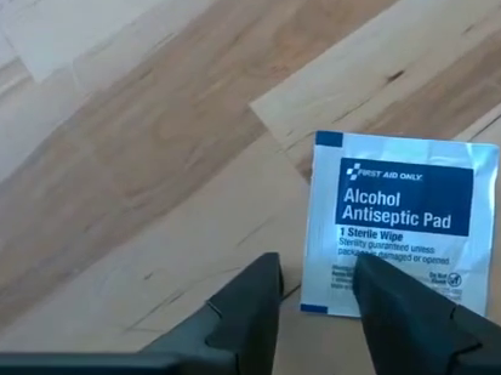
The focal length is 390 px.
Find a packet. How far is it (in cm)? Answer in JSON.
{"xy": [400, 189], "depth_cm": 10.5}
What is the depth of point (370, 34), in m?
0.112
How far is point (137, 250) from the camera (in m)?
0.106
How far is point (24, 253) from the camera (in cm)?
10.5
